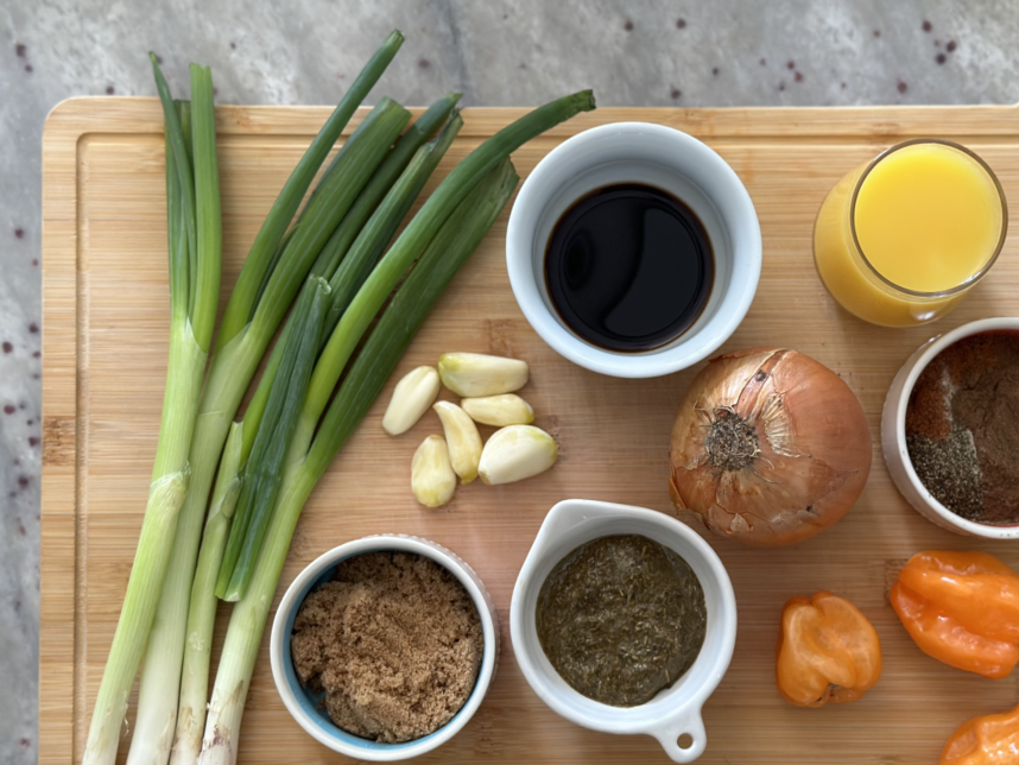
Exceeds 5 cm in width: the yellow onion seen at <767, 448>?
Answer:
yes
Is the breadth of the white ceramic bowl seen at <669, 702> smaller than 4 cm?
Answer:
no
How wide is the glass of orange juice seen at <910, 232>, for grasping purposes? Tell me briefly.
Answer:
The glass of orange juice seen at <910, 232> is approximately 7.8 cm in width.
